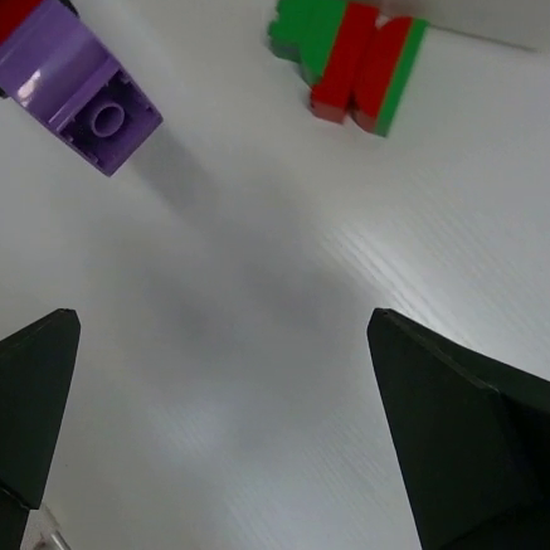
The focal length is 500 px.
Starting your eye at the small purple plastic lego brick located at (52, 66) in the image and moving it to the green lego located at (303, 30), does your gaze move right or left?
right
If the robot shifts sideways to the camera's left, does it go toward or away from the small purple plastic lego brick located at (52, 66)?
toward
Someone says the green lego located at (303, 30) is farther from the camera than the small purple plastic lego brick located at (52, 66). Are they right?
yes
